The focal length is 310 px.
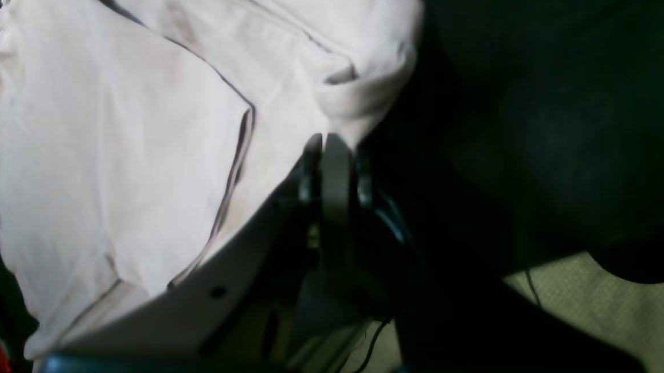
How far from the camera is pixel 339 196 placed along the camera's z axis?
3.61 inches

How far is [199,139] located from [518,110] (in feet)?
0.49

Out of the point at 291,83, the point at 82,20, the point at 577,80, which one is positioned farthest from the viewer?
the point at 82,20

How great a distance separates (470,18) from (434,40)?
12 mm

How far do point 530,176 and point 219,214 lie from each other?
145mm

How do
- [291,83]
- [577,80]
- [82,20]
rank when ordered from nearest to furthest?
[577,80]
[291,83]
[82,20]

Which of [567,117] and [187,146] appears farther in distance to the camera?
[187,146]

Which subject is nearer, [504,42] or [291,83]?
[504,42]

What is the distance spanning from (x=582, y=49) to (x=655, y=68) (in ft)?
0.06

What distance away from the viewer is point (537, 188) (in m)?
0.10

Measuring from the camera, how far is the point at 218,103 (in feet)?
0.52

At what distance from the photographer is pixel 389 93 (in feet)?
0.34

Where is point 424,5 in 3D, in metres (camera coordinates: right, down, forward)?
(0.031, -0.061, 0.104)

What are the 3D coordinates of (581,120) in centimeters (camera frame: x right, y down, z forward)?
(7.3, -1.9, 8.9)

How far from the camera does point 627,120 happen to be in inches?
3.29

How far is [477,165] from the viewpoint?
0.11m

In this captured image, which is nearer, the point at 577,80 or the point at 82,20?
the point at 577,80

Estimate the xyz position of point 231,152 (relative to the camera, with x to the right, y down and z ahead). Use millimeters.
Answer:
(-50, -17, 159)

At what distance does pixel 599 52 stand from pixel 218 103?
152mm

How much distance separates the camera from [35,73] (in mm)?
253

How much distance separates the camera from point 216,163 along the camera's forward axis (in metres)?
0.17

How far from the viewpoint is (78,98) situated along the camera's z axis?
0.23m
